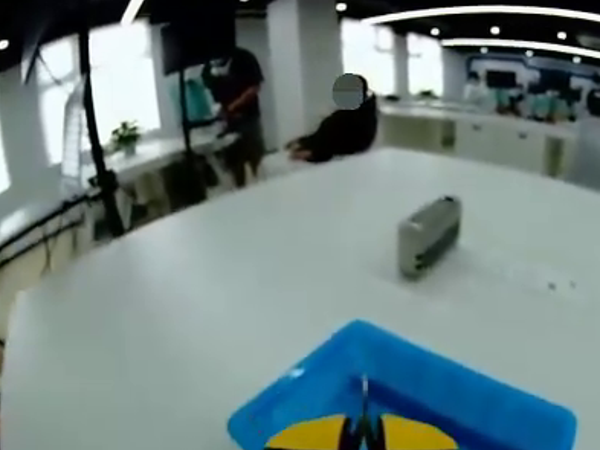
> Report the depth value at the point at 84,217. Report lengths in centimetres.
163.2 cm
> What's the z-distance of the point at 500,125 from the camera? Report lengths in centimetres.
196.1 cm
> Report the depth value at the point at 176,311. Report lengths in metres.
0.353 m
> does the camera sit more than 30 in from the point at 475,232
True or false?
false
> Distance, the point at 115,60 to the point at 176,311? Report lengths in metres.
3.714 m
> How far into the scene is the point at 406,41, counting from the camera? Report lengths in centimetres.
455.1 cm
